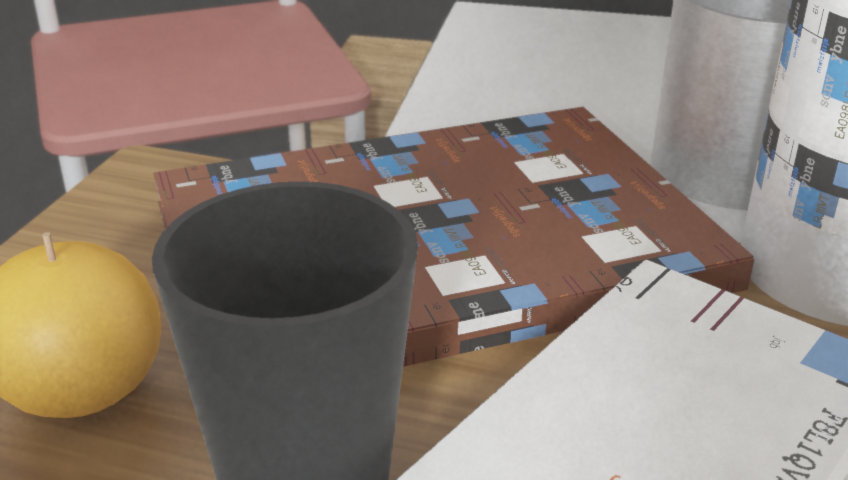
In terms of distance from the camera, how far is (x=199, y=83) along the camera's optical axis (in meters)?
1.41

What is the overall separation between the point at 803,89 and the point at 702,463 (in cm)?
16.6

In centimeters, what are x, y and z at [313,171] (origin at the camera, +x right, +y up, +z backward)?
(-5.3, 3.3, -48.2)

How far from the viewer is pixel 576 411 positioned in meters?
0.31

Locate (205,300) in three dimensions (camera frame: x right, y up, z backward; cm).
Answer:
(-6.4, -1.8, -29.4)

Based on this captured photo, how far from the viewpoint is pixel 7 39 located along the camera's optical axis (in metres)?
2.77

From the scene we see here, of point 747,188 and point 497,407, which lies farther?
point 747,188

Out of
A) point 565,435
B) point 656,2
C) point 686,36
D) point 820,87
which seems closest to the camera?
point 565,435

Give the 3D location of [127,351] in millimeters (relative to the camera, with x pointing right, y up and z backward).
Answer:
(-100, -38, -340)

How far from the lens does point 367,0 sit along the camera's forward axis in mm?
3057

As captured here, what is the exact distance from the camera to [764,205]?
0.42m

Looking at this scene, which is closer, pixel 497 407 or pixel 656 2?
pixel 497 407

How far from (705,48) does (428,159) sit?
0.14 metres

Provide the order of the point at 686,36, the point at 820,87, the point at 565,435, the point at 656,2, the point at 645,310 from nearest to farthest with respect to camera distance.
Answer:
1. the point at 565,435
2. the point at 645,310
3. the point at 820,87
4. the point at 686,36
5. the point at 656,2

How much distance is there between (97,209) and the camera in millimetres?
484

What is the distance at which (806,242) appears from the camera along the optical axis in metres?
0.40

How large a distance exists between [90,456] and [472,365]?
0.14 m

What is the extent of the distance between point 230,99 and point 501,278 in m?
1.02

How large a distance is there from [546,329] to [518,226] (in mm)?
58

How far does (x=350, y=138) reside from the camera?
1411 mm

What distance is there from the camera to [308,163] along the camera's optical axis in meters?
0.49

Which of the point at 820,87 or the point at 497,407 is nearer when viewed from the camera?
the point at 497,407

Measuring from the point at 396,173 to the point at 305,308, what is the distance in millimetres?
175
